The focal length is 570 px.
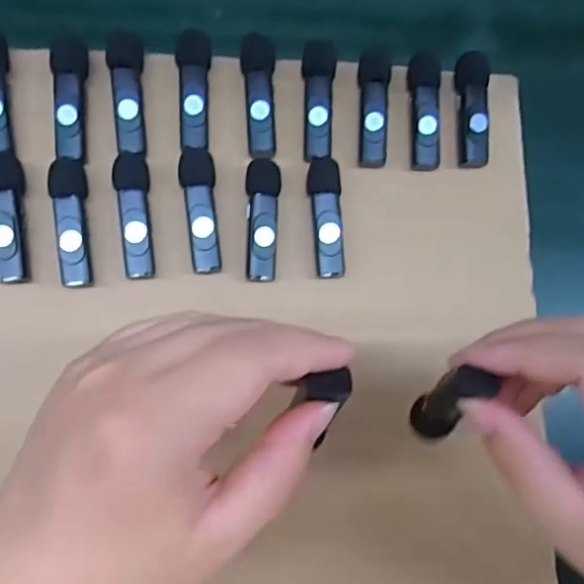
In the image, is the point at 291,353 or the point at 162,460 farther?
the point at 291,353

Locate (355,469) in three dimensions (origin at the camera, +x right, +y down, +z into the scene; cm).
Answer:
(3.4, 9.6, 30.5)

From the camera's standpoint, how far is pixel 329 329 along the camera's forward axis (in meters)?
0.309

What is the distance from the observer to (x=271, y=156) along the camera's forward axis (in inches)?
12.42

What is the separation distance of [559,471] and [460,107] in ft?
0.715

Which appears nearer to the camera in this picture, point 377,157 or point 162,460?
point 162,460

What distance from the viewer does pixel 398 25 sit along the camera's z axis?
0.363 metres

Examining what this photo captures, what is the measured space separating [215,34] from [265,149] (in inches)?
3.45

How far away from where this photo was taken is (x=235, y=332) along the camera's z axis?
16.9cm

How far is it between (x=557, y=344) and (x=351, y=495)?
0.158 metres

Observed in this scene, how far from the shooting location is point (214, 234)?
29.7cm

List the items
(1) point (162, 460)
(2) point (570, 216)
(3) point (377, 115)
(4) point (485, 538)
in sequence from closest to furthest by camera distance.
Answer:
1. (1) point (162, 460)
2. (4) point (485, 538)
3. (3) point (377, 115)
4. (2) point (570, 216)

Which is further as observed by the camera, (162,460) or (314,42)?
(314,42)

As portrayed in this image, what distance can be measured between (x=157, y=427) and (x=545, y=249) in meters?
0.321

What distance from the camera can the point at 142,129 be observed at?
0.303m

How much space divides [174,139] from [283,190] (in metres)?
0.065

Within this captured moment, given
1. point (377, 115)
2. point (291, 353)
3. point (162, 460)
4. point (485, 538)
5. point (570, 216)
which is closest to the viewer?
point (162, 460)

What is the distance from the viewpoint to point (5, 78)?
0.295m

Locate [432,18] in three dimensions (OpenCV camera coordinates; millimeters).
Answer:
(88, -172, 372)

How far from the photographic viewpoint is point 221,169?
1.014ft

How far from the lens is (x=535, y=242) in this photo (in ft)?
1.273

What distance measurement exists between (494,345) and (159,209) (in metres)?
0.187

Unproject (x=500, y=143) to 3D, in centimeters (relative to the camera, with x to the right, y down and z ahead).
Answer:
(12.1, -8.6, 34.3)
